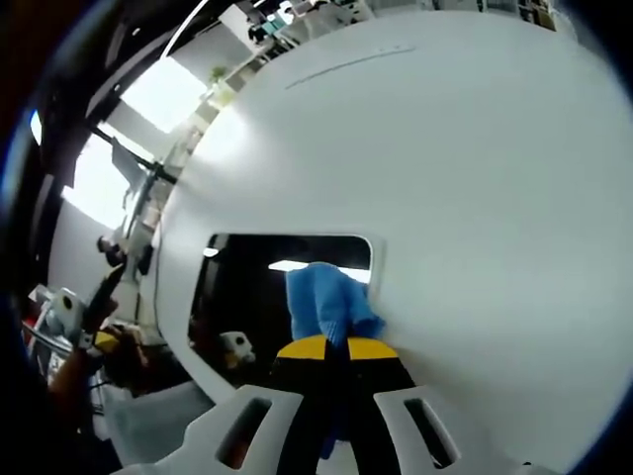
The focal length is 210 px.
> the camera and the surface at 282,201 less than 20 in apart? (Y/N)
Y.
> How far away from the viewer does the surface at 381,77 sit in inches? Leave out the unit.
8.9
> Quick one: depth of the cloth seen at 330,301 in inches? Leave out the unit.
4.3
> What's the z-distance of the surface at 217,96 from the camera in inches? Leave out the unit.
112.7
